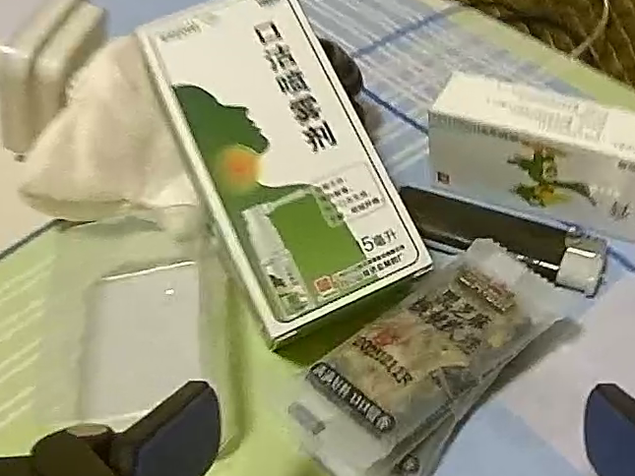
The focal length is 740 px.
1. Tell me if the box at x=300, y=198 is wider than 2.9 centimeters.
Yes
2. What is the depth value of the candy wrapper at x=382, y=406?
19.6 centimeters
